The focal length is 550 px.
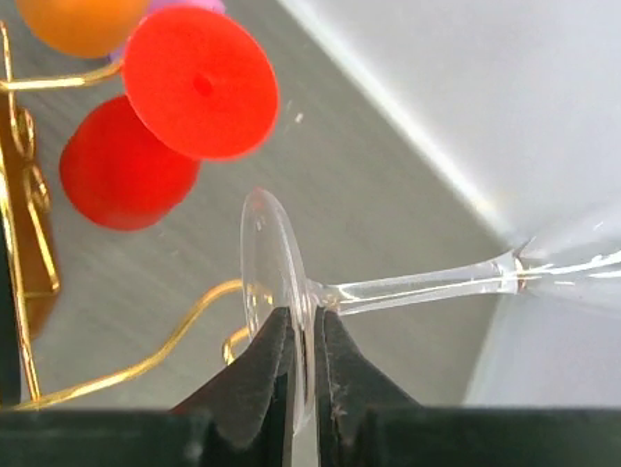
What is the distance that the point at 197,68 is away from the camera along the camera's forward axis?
0.844ft

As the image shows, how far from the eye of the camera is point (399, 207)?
0.70 metres

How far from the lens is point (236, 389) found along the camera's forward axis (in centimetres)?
8.7

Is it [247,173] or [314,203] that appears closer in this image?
[247,173]

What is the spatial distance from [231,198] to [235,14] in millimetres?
214

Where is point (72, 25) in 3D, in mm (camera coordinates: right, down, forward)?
(-152, -133, 353)

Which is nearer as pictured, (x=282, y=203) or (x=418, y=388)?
(x=282, y=203)

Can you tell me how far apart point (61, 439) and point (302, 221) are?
579mm

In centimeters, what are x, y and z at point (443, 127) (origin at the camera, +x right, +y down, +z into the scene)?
(17.8, -14.1, 73.2)

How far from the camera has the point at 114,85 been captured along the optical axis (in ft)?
1.71

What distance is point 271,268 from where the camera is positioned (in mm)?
165

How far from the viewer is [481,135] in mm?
713

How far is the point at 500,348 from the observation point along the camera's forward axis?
76.2 centimetres

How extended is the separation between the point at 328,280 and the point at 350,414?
1.784 ft

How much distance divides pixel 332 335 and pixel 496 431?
8.4cm

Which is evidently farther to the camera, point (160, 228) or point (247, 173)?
point (247, 173)

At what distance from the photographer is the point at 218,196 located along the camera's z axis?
0.56 m
